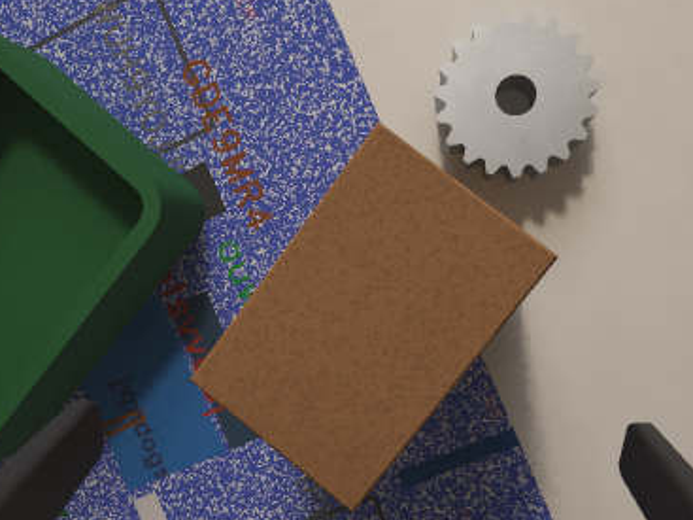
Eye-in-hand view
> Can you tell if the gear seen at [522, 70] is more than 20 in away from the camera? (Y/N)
N.
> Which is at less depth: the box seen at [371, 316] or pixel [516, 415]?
The box seen at [371, 316].
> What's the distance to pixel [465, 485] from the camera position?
8.5 in.
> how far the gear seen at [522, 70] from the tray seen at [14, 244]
8.5 in.
